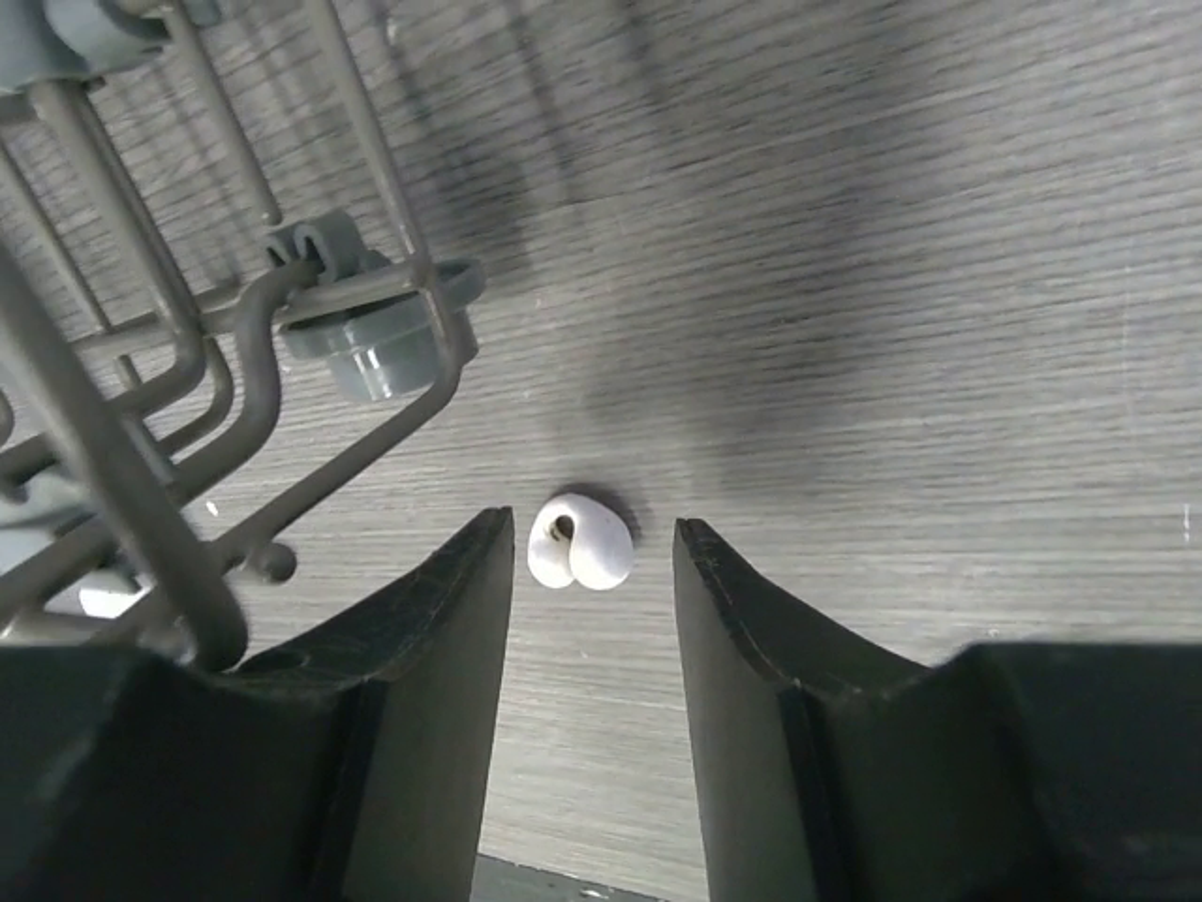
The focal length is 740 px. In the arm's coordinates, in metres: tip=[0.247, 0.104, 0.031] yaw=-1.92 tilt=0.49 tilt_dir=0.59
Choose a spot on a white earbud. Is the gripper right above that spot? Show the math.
White earbud: at (583, 540)
Going straight down, the gripper lands at: (627, 483)
Error right in the image: about -0.008 m
Error up in the image: about -0.011 m
Image right, in the arm's axes = (cos(yaw), sin(yaw)) = (cos(-1.92), sin(-1.92)) = (-0.342, -0.940)
Image up, in the arm's axes = (-sin(yaw), cos(yaw)) = (0.940, -0.342)
Move = error right * image right + error up * image up = -0.008 * (-0.342, -0.940) + (-0.011) * (0.940, -0.342) = (-0.008, 0.011) m
Target = tip + move = (0.247, 0.104) + (-0.008, 0.011) = (0.239, 0.115) m
Distance to move = sqrt((-0.008)^2 + 0.011^2) = 0.014 m
Lined up (within 0.02 m)? 0.014 < 0.02, so yes
